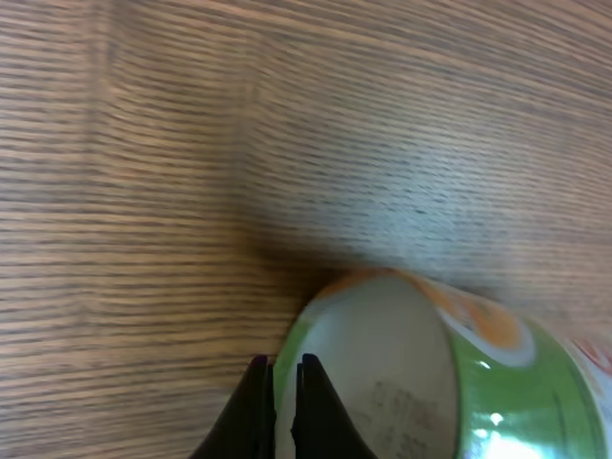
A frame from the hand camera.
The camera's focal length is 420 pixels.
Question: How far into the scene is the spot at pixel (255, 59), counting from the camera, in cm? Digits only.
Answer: 10.9

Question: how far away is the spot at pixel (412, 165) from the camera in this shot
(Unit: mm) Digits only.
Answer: 139

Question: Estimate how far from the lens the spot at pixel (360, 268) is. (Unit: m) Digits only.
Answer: 0.139

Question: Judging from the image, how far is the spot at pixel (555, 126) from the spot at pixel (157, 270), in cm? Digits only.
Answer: 15.6

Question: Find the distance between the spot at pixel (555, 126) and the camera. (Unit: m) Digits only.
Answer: 0.165

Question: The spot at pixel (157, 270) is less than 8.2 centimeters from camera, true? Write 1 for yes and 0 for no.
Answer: 0

